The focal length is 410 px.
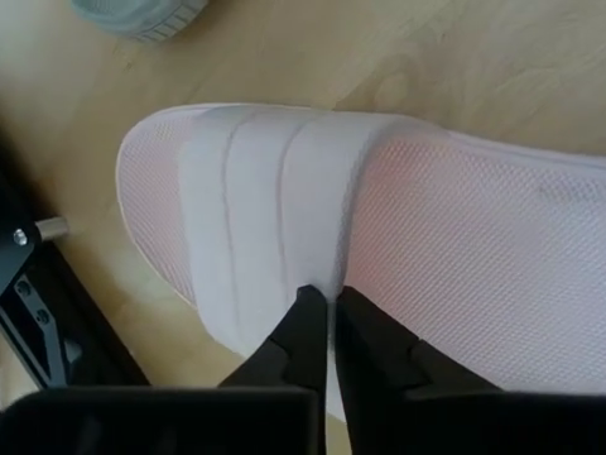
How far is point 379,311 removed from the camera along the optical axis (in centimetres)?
8.6

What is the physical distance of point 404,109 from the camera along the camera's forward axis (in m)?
0.144

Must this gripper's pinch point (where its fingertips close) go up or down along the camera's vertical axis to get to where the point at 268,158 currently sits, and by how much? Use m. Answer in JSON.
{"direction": "up", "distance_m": 0.041}

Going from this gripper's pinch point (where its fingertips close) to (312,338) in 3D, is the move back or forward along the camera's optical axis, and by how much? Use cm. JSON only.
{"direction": "back", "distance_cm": 3.5}

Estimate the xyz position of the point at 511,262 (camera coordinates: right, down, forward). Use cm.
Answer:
(6.6, 1.1, 13.3)

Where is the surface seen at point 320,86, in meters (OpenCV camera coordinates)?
(0.006, -0.052, 0.153)

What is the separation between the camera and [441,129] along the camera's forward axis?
13.7 centimetres

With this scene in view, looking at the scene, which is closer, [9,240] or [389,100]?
[389,100]

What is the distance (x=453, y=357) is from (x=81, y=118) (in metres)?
0.204

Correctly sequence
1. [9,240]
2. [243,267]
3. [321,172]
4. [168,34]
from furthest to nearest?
1. [9,240]
2. [168,34]
3. [243,267]
4. [321,172]

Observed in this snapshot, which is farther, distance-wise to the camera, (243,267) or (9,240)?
(9,240)

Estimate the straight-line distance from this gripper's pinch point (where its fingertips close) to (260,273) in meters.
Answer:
0.028

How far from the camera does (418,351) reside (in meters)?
0.068

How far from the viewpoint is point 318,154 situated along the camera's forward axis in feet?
0.380

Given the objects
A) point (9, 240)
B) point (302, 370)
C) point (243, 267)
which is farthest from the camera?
point (9, 240)

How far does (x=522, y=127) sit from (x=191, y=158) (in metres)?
0.109

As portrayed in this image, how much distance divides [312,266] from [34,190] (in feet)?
0.660

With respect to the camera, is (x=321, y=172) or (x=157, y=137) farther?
(x=157, y=137)

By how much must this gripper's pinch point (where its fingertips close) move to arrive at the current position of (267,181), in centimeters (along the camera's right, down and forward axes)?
(-1.5, -3.4, 1.5)

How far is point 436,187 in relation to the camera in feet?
0.451

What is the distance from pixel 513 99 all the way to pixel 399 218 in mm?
50

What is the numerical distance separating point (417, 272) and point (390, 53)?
75 mm

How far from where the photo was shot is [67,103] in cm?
20.5

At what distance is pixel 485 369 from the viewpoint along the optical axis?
14.1 centimetres

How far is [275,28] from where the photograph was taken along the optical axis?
154 millimetres

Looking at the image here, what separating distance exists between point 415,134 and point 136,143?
11.4cm

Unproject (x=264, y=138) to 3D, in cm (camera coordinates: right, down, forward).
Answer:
(-1.2, -2.8, 12.7)
